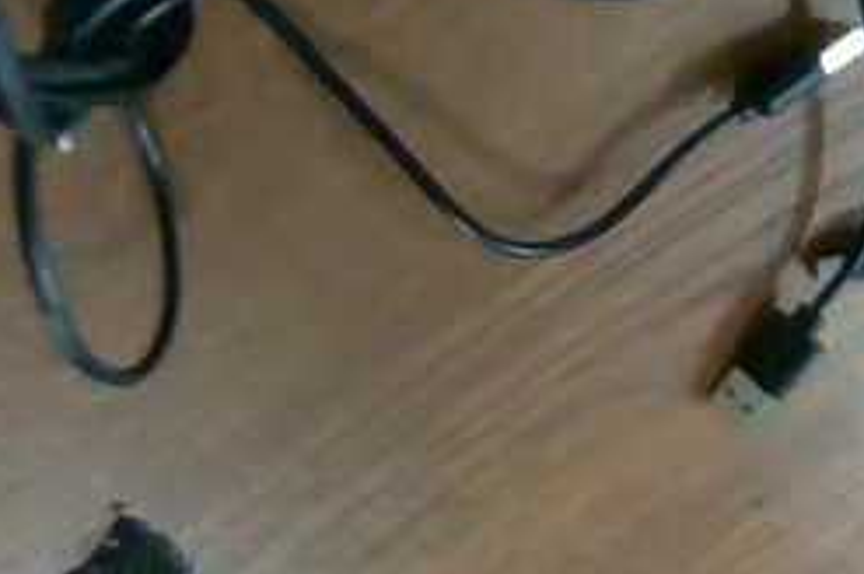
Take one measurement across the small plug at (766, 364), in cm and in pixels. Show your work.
Physical size ≈ 3.1 cm
Edge pixels: (730, 409), (811, 312)
Size in the image = √((811 - 730)² + (409 - 312)²) = 126 px
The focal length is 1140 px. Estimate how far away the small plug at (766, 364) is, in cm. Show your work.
Distance = focal length · physical size / size in the image = 1140 · 3.1 / 126 = 28.0 cm
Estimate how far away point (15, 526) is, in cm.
23.8
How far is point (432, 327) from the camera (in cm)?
25.2
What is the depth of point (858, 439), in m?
0.30
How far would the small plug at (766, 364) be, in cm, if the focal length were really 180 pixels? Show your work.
Distance = focal length · physical size / size in the image = 180 · 3.1 / 126 = 4.4 cm
